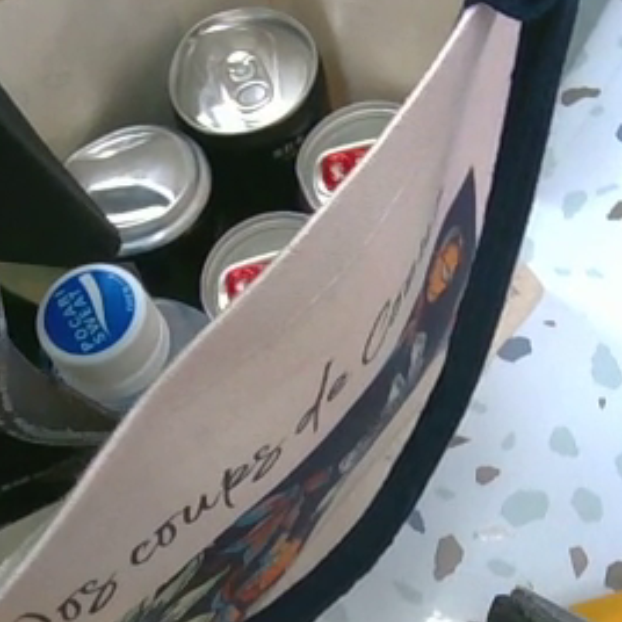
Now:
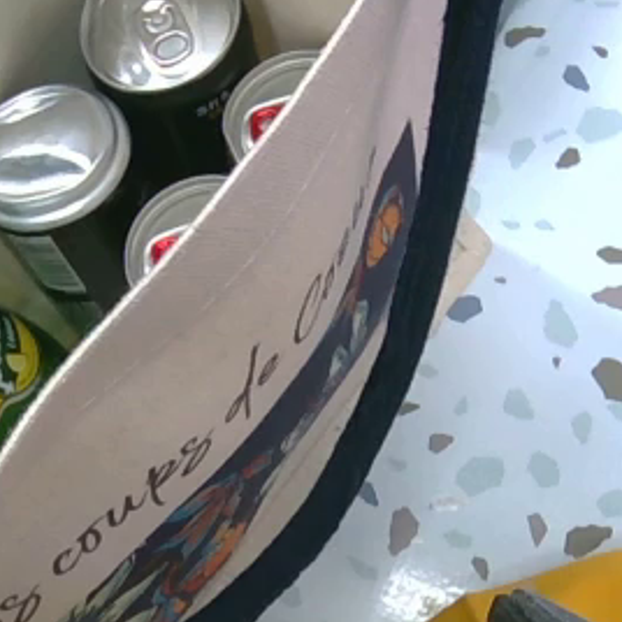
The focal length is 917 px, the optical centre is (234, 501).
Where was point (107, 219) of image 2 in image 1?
[187, 247]
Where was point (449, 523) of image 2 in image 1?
[493, 552]
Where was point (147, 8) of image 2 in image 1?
[231, 59]
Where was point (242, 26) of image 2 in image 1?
[318, 78]
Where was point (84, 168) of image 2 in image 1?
[168, 200]
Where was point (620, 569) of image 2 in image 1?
out of view
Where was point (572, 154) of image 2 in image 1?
out of view
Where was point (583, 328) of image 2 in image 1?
out of view
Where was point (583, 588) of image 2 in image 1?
out of view
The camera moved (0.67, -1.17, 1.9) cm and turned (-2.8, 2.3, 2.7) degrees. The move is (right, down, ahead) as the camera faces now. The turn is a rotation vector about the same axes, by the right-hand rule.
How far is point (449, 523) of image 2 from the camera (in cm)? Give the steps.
In image 1: (493, 552)
Lens distortion: small
With the camera's turn undone = (493, 552) rotated by (2.8, -2.3, -2.7) degrees = (454, 496)
Parallax in y = 496 − 523 = -27 px
Pixels from centre = 496 − 501 = -5 px
Depth = (focal length × move down − pixels from centre × move ahead) / parallax = (917 × (-1.17) − (-5) × 1.9) / (-27) = (-1072.89 − (-9.5)) / (-27) = -1063.39 / (-27) = 39.4 cm
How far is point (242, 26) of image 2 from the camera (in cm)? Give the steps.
In image 1: (318, 78)
Lens distortion: small
With the camera's turn undone = (318, 78) rotated by (2.8, -2.3, -2.7) degrees = (261, 21)
Parallax in x = 261 − 242 = 19 px
Pixels from centre = 261 − 234 = 27 px
Depth = (focal length × move right − pixels from centre × move ahead) / parallax = (917 × 0.67 − 27 × 1.9) / 19 = (614.39 − 51.3) / 19 = 563.09 / 19 = 29.6 cm
